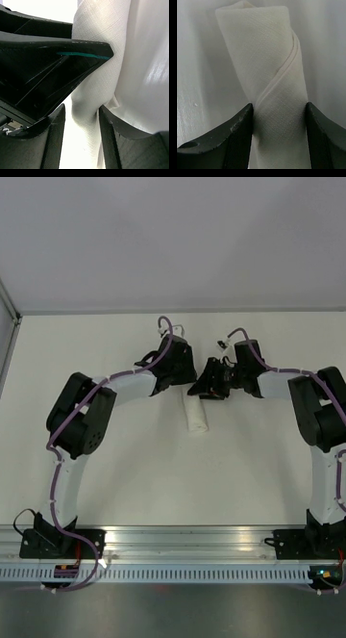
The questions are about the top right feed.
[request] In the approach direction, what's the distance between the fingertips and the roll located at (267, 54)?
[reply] 0.014 metres.
